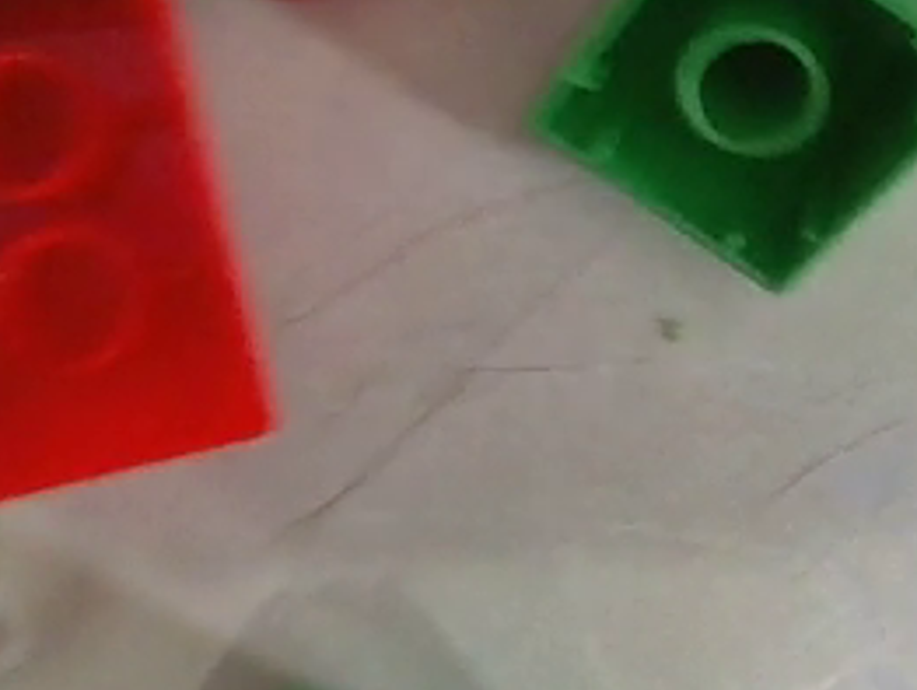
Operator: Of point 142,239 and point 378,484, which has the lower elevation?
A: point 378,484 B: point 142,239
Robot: A
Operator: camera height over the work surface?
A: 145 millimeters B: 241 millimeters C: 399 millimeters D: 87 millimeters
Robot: A
